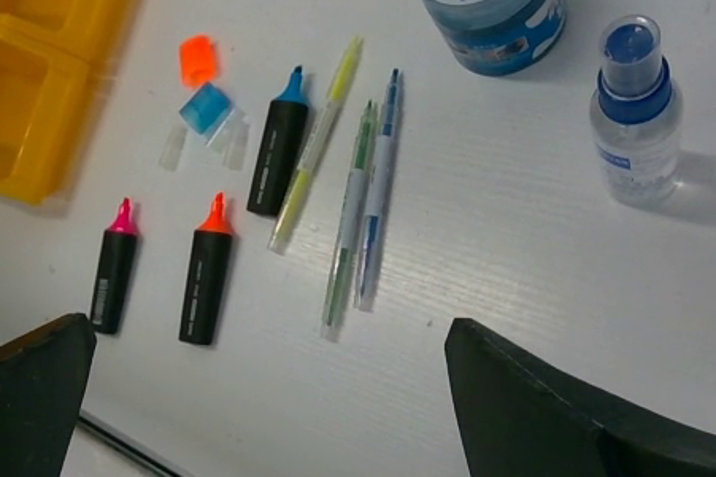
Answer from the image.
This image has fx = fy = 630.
Query: For a 8.4 cm opening, is the blue cap at pixel (210, 107) narrow enough? Reply YES or NO.
Result: YES.
Query: At what distance from the camera does the orange-tipped black marker at pixel (215, 237) appear?
Result: 40.0 cm.
Query: Let me check the distance from the bottle at pixel (637, 96) to the blue-tipped black marker at pixel (288, 110).
Result: 22.3 cm.
Query: What's the range from the camera to the bottle at pixel (637, 96)?
Result: 20.5 cm.
